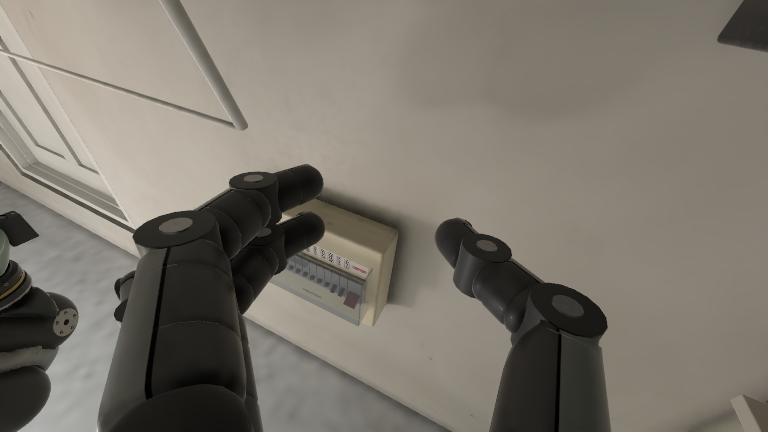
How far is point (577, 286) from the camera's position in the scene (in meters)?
0.438

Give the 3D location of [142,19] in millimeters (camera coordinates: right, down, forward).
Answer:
(-443, -360, 516)

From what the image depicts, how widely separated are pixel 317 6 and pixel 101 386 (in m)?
1.302

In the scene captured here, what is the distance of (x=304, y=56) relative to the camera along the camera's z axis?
1.382 feet

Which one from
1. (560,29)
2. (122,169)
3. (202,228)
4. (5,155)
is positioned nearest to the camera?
(202,228)

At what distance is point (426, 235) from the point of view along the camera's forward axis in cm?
51.1

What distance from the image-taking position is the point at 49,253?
1.301m

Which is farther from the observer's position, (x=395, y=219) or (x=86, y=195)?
(x=86, y=195)

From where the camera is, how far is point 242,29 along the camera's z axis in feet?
1.445

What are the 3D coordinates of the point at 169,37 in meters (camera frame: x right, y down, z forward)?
(-0.390, -0.325, 0.512)

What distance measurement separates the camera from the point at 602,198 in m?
0.356

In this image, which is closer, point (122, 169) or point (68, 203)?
point (122, 169)

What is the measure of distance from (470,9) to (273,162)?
1.426 ft

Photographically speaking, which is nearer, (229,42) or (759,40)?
(759,40)

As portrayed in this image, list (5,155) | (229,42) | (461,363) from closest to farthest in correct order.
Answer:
(229,42) < (461,363) < (5,155)

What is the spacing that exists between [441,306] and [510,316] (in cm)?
53.9

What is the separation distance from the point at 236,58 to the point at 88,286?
1355 millimetres

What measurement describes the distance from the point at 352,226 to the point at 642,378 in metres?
0.565

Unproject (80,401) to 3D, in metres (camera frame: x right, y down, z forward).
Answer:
(-0.954, 0.583, 0.885)

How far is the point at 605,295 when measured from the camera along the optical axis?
0.427 meters

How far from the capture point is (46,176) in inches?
52.43

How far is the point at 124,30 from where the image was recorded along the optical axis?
551mm

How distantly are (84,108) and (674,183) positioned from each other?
1276 millimetres
